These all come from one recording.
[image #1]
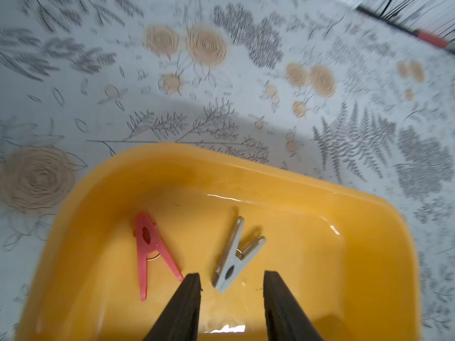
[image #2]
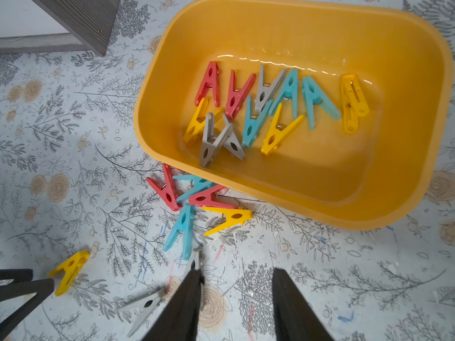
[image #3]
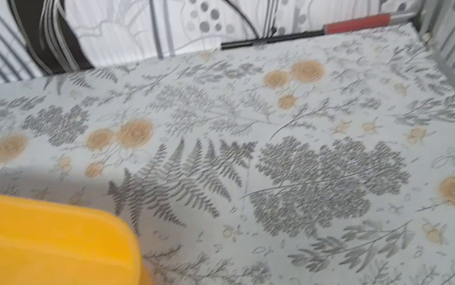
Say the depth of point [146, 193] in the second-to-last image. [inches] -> About 9.9 in from the camera.
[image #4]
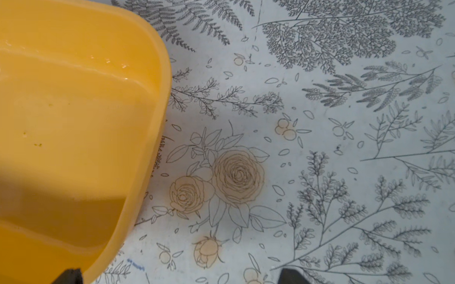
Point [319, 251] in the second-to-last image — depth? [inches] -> I'd say 10.4 in.
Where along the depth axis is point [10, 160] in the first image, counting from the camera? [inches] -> Somewhere near 5.0 in.
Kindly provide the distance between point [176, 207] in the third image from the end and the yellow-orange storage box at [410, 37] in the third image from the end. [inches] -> It comes to 10.2 in.
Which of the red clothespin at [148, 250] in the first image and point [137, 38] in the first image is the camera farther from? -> I think point [137, 38] in the first image.
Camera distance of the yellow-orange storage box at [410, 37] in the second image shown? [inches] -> I'd say 5.7 in.
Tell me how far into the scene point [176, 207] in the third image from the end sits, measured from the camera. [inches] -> Its depth is about 8.9 in.
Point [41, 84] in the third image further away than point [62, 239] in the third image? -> yes
